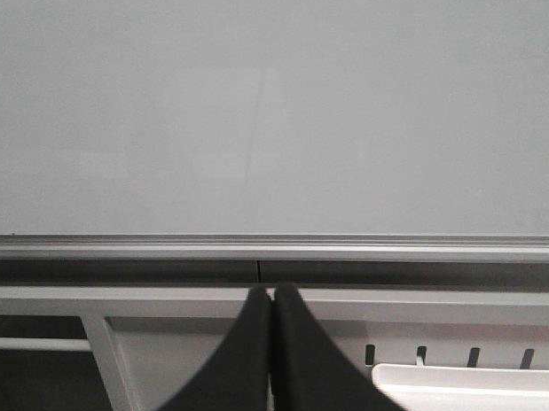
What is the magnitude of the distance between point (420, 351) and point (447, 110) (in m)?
0.204

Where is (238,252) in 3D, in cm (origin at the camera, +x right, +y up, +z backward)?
(-2.6, -3.4, -31.2)

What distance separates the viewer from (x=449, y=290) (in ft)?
1.083

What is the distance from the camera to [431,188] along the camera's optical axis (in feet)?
0.932

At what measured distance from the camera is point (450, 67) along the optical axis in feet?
0.813

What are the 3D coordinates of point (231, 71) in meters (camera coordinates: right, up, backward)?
(-0.025, 0.080, -0.257)

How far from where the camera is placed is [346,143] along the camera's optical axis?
0.273m

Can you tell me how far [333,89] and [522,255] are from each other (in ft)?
0.568

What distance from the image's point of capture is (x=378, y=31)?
0.241m

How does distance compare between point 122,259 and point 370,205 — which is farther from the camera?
point 122,259

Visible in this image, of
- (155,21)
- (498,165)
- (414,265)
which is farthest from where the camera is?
(414,265)

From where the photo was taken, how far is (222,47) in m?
0.251

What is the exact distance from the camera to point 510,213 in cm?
28.8

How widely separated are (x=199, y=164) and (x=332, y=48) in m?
0.111

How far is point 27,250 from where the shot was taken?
32.5 cm

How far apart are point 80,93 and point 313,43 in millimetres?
146

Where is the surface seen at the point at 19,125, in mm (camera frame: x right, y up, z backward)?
(-164, 52, -281)

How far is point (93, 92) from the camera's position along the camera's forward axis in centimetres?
26.8

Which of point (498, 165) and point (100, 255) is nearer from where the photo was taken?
point (498, 165)

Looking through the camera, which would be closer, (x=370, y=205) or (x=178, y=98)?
(x=178, y=98)

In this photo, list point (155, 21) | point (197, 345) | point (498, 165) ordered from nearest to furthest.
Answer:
point (155, 21)
point (498, 165)
point (197, 345)

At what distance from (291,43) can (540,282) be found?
9.69 inches

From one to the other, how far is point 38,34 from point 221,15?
0.356 feet
